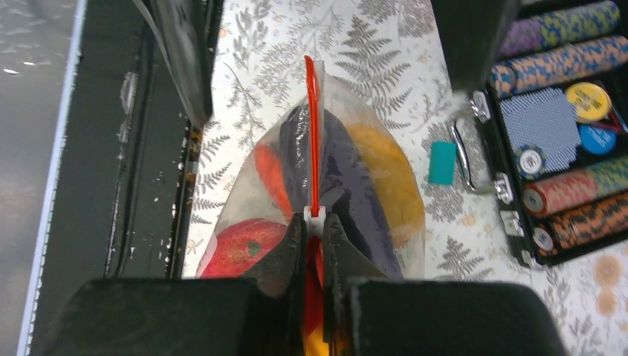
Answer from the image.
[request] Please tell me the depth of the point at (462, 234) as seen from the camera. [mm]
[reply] 385 millimeters
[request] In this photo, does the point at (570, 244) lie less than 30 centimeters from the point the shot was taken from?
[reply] Nope
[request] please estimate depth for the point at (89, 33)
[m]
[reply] 0.335 meters
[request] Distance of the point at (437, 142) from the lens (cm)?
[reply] 37.5 centimeters
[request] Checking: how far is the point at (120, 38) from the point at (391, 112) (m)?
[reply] 0.310 meters
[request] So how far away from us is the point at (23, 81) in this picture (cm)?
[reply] 32.5 centimeters
